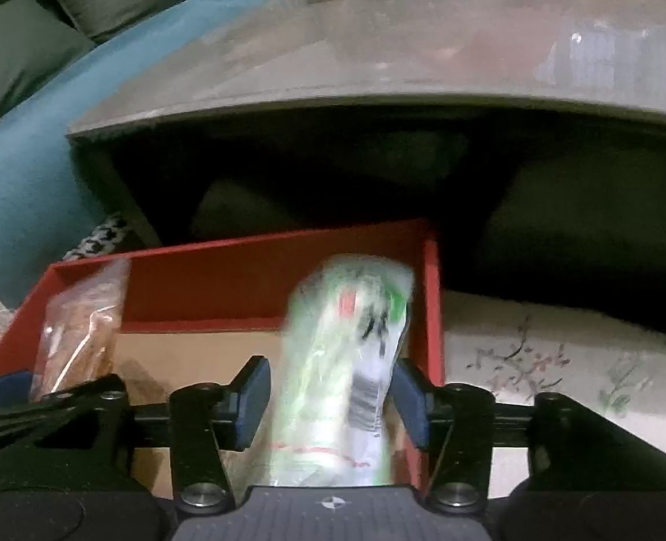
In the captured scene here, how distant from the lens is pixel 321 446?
120 millimetres

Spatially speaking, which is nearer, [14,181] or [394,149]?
[394,149]

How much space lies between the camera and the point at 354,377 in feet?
0.442

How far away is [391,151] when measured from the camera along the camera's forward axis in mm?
184

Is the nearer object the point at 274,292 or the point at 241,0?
the point at 274,292

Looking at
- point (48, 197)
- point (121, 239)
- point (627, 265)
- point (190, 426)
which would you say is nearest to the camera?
point (190, 426)

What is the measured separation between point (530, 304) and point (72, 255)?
0.336m

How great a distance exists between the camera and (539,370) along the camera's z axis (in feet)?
0.678

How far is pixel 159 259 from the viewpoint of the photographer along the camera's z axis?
25.8cm

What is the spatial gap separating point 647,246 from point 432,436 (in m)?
0.149

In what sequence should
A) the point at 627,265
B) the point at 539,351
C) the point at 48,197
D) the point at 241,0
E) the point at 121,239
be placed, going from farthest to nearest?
the point at 241,0, the point at 121,239, the point at 48,197, the point at 539,351, the point at 627,265

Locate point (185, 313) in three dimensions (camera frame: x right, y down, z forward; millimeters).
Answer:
(-104, 31, 290)

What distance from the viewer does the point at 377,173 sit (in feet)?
0.653

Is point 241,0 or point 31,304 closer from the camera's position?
point 31,304

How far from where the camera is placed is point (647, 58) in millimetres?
140

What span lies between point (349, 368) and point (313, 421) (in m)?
0.022

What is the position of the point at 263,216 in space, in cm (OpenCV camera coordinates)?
(-4.5, -3.5, 27.6)

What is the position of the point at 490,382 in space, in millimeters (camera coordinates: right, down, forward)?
(83, 59, 212)

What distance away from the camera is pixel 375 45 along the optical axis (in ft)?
0.685

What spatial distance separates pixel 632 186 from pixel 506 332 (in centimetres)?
11.4

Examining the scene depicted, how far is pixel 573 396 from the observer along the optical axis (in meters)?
0.190

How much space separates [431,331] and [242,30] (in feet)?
1.088

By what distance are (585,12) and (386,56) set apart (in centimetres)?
14.6
